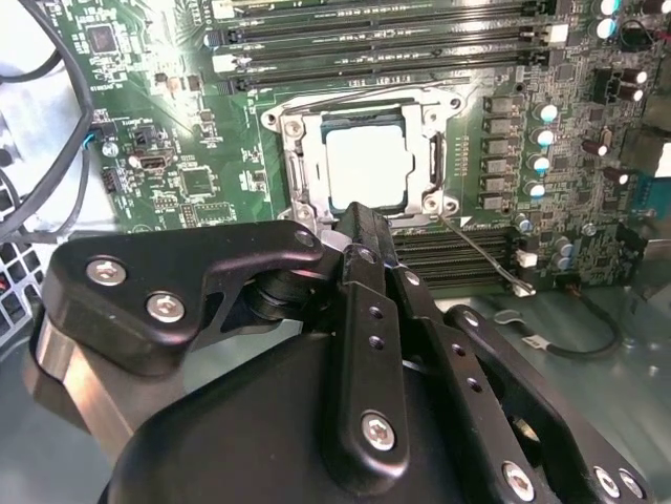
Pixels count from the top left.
> The spot at pixel (279, 95) is less than 10 cm from camera, true?
No
> I'd like to know which is nearer the camera: the green motherboard at (179, 158) or the spot at pixel (503, 466). Answer in a sentence.
The green motherboard at (179, 158) and the spot at pixel (503, 466) differ in depth, and the closer of them is the spot at pixel (503, 466).
> Measure the straight-line distance from the spot at pixel (620, 302) to the green motherboard at (179, 158). Answer in a sentence.
From the spot at pixel (620, 302) to the green motherboard at (179, 158) it is 26.6 cm.
> What distance separates the spot at pixel (366, 408) from the camera? Answer in a sentence.
From where the picture was taken, the spot at pixel (366, 408) is about 6.6 cm away.
> depth of the spot at pixel (668, 151)
Answer in a sentence.
In camera coordinates, the spot at pixel (668, 151) has a depth of 19.4 cm.
> what depth is the spot at pixel (417, 289) at
Answer in a sentence.
Along the camera's viewing axis, the spot at pixel (417, 289) is 12.2 cm out.
